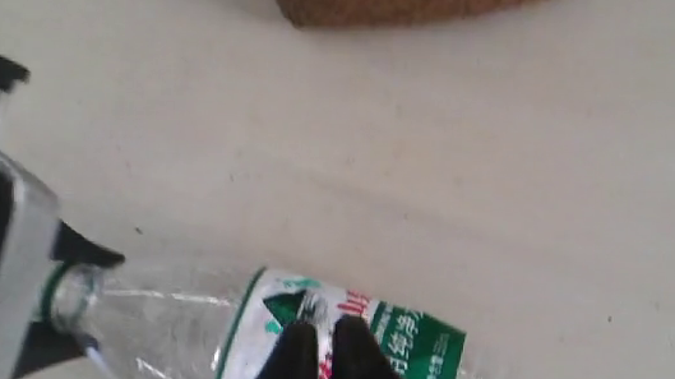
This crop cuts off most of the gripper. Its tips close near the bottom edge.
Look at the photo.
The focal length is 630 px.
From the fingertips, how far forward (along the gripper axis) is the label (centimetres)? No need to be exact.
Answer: 11 centimeters.
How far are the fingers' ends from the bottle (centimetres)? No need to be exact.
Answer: 16 centimeters.
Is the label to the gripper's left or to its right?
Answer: Right.
